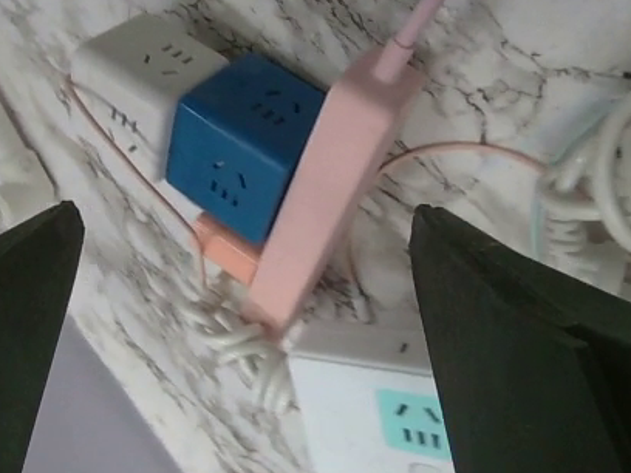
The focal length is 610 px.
Question: If this photo were mirrored left-to-right, would the blue socket cube at [245, 124] then appear to the left of the white power strip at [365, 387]?
Answer: no

Question: For a viewer looking at a mirror reflection of this photo, which item sits on the right-hand side, the white power strip or the blue socket cube at [245, 124]?
Answer: the blue socket cube

Question: If pixel rows were numbered from the bottom of the photo upward, which of the white power strip or the blue socket cube at [245, 124] would sit on a higher-numbered row?
Answer: the blue socket cube

Question: If the photo is cropped starting at the upper edge, would the blue socket cube at [245, 124] be removed before the white power strip?
Answer: yes

